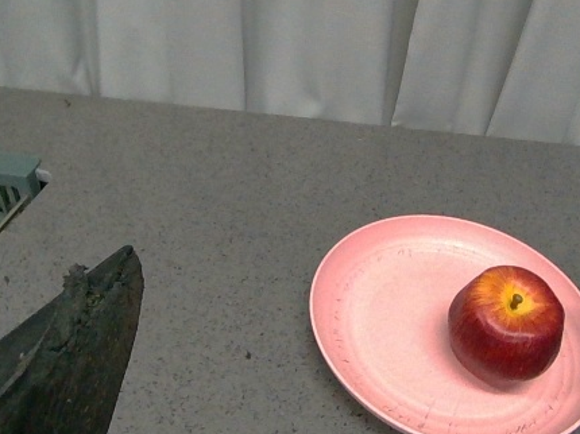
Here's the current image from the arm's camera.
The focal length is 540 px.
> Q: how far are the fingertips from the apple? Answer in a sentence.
I estimate 30.2 cm.
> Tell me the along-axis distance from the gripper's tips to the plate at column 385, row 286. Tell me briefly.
28.0 cm from the fingertips.
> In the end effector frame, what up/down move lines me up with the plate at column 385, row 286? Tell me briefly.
26.3 cm down in the wrist view.
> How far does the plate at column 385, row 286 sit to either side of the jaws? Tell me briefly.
Looks like 5.6 cm right.
